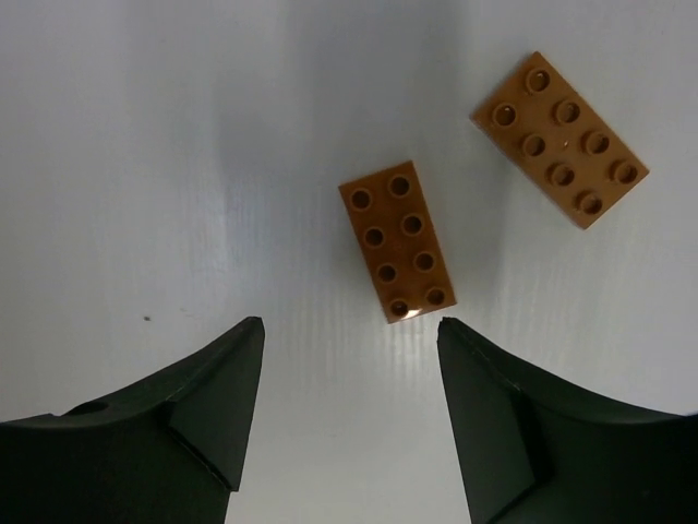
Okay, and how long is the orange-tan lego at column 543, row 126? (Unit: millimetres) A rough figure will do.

63 millimeters

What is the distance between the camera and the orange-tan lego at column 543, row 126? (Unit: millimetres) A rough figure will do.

159 millimeters

